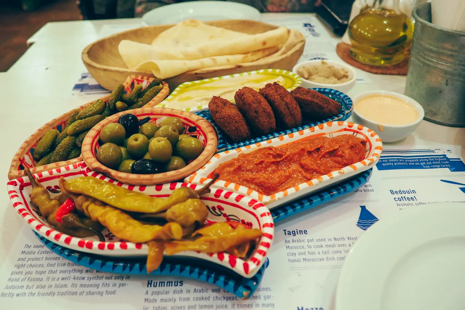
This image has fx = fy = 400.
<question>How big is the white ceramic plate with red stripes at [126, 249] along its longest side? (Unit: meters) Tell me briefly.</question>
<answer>Probably 0.210 m.</answer>
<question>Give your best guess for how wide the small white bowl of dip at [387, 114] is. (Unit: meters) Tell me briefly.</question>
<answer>Maybe 0.078 m.</answer>
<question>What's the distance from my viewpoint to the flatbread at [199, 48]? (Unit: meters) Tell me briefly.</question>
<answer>Maybe 0.555 m.</answer>
